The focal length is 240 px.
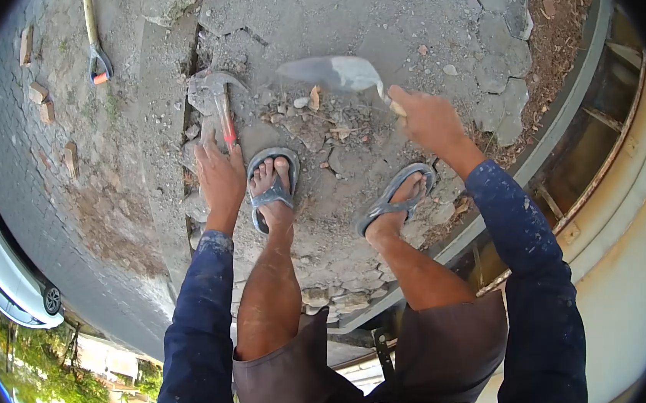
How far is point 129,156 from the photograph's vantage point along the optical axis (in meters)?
0.766

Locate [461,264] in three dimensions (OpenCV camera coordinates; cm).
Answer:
(104.8, 46.8, 151.7)

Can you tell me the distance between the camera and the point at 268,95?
0.404 metres

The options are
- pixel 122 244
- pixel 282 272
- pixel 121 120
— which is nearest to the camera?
pixel 282 272

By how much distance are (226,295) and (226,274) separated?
0.106ft

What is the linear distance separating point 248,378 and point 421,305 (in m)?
0.292

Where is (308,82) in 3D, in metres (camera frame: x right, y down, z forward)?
(-0.026, -0.214, 0.386)

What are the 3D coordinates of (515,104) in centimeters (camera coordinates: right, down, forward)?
(47.9, -24.5, 40.5)

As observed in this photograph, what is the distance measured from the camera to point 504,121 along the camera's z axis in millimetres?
437

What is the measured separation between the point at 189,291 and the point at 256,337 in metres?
0.116

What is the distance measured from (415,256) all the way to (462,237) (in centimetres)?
52.0

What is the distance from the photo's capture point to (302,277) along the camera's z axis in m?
0.911

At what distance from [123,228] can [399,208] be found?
1.548m

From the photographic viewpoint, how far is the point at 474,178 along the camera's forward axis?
0.272 m

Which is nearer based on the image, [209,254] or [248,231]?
[209,254]

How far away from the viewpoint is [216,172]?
351 mm

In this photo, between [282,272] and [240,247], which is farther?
[240,247]

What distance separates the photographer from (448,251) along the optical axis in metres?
0.867

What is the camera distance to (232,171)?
0.362 metres

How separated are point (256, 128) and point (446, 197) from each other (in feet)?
1.784

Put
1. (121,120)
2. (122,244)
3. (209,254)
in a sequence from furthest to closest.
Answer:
(122,244) > (121,120) > (209,254)

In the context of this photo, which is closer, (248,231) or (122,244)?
(248,231)

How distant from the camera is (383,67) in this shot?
0.389m
